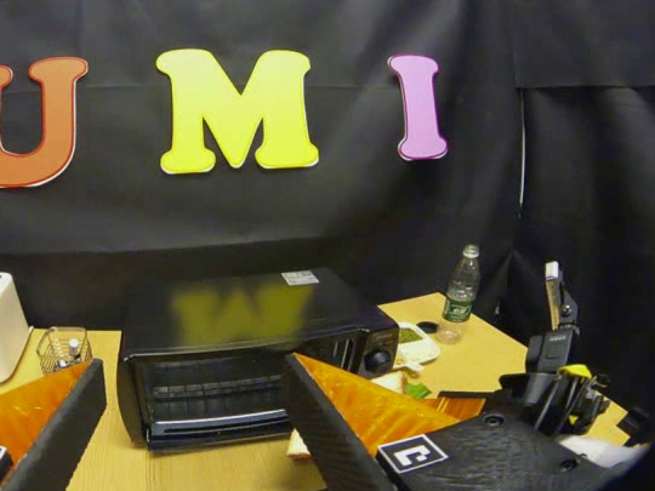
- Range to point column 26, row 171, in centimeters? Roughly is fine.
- 52 centimeters
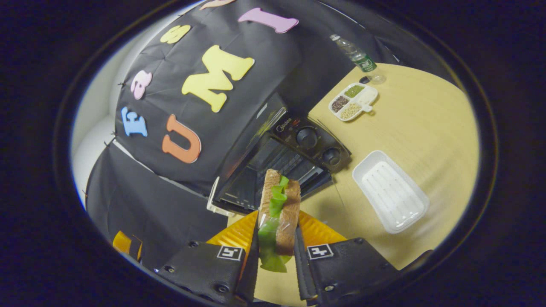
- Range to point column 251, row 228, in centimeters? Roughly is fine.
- 10 centimeters
